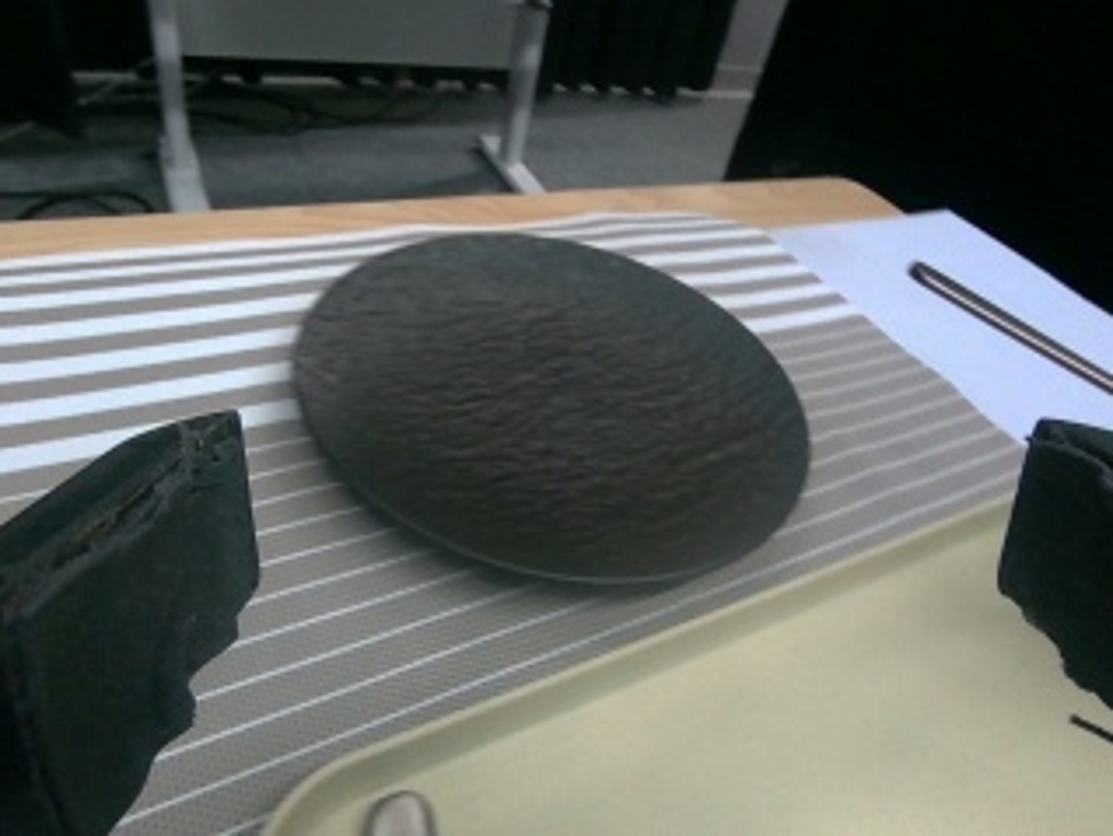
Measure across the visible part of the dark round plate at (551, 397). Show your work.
Real size ≈ 20.3 cm
Opposite edges: (295, 345), (808, 473)
Apparent size = √((808 − 295)² + (473 − 345)²) = 529 px
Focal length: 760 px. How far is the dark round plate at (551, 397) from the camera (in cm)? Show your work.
Distance = focal length × real size ÷ apparent size = 760 × 20.3 ÷ 529 = 29.2 cm
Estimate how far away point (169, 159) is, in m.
1.53
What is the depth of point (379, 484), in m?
0.25
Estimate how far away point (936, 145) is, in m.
1.13
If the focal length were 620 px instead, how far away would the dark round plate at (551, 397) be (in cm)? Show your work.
Distance = focal length × real size ÷ apparent size = 620 × 20.3 ÷ 529 = 23.8 cm
